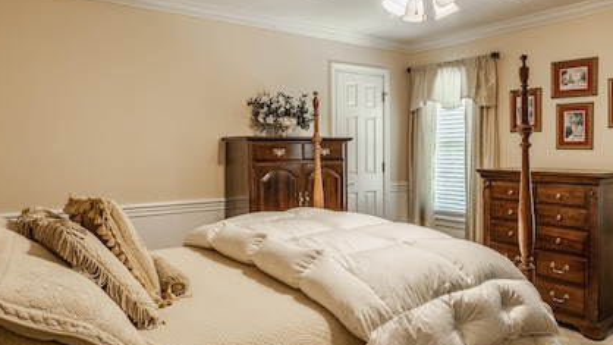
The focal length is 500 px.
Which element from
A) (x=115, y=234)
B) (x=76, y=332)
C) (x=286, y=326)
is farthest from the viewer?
(x=115, y=234)

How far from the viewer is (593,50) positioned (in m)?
3.97

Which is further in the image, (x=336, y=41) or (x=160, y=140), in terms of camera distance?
(x=336, y=41)

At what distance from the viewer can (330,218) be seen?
2.70m

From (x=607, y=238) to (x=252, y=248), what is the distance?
2.75m

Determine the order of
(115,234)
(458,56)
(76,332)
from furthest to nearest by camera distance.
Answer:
1. (458,56)
2. (115,234)
3. (76,332)

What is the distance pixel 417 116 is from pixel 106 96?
321 cm

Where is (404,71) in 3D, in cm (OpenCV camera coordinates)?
(113, -116, 570)

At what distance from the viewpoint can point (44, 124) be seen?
381 centimetres

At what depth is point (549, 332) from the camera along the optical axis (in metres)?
1.96

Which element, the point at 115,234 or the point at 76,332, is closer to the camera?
the point at 76,332

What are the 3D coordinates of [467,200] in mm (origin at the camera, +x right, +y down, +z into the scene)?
(1658, 287, 5001)

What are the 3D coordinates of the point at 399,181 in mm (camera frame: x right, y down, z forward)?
(1093, 103, 5741)

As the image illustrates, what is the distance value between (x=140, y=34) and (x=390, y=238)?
291 centimetres

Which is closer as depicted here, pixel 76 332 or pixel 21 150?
pixel 76 332

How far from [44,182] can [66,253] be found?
2.48 m

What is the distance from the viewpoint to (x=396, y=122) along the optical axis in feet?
18.6

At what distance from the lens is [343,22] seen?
480 cm

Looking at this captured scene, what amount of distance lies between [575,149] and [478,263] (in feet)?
8.94

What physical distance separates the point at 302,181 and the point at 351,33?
1.82 meters

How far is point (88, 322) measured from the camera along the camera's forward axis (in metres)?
1.23

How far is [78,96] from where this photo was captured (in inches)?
155

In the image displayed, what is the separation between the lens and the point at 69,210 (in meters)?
2.02
